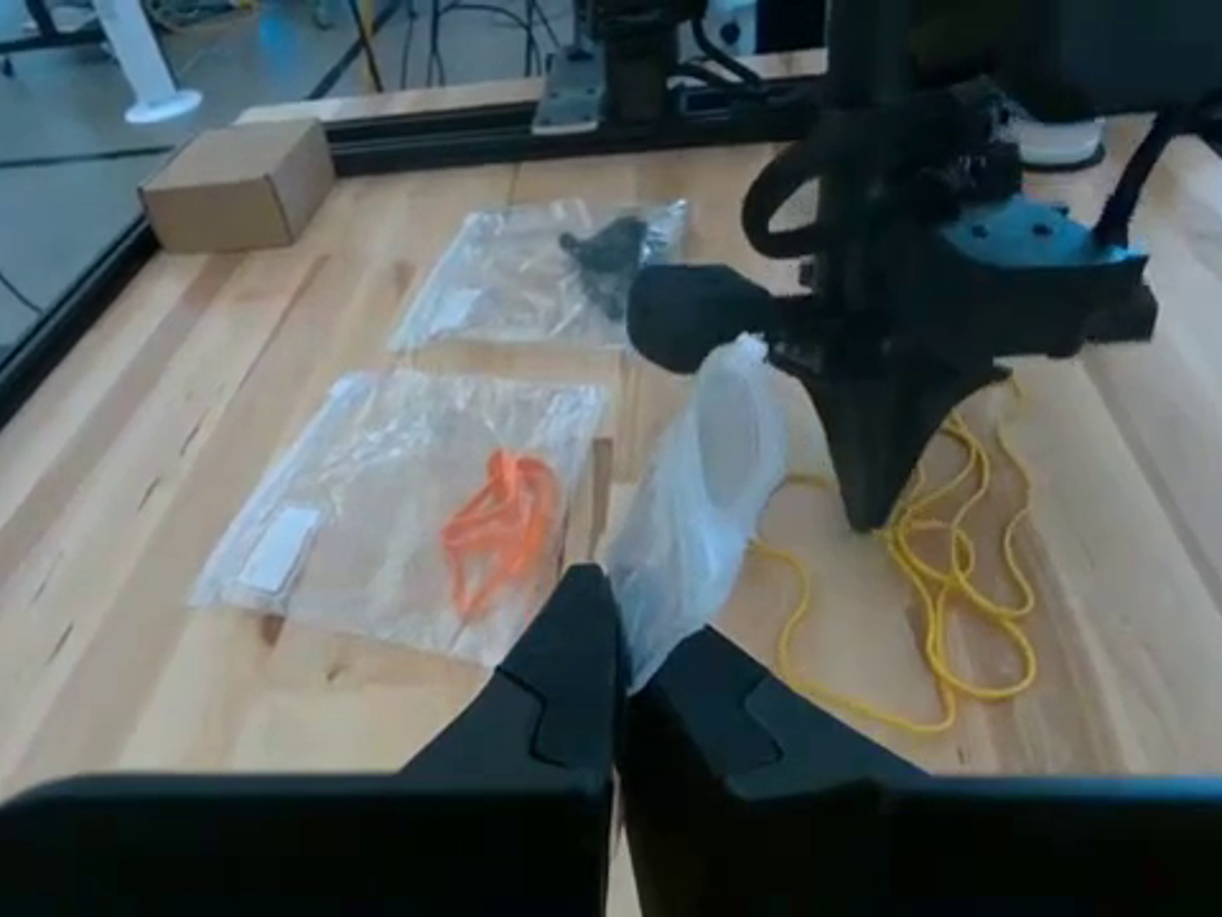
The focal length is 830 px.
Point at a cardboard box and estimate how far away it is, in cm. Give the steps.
Position in the image: (232, 194)
Edge pixels: (141, 195), (331, 179)
Size in the image = √((331 − 141)² + (195 − 179)²) = 191 px
Real size ≈ 13.7 cm
Distance = focal length × real size / size in the image = 830 × 13.7 / 191 = 59.5 cm
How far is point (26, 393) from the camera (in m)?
0.500
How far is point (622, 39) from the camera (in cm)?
58.3
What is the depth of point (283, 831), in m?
0.035
